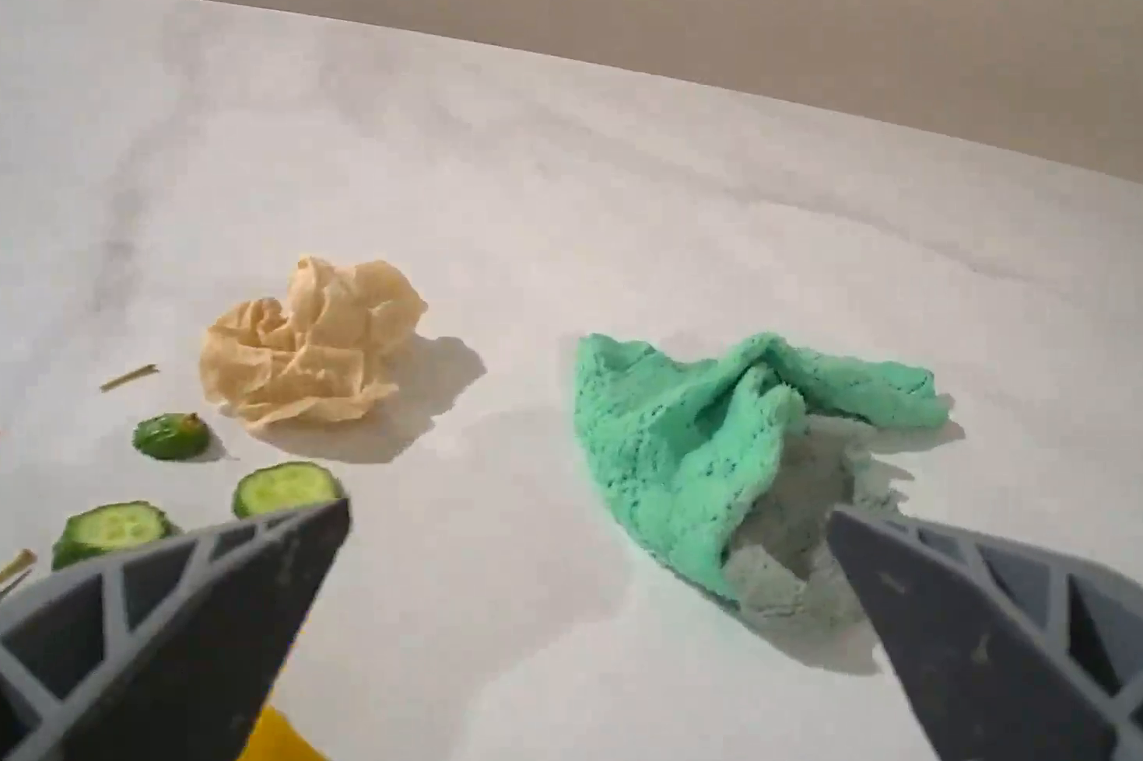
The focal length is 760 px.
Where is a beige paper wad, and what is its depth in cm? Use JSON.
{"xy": [309, 344], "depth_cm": 23.4}
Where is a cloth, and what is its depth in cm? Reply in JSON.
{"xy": [705, 445], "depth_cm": 23.7}
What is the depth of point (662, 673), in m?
0.18
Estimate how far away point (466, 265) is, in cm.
34.6
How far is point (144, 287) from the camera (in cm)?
28.6
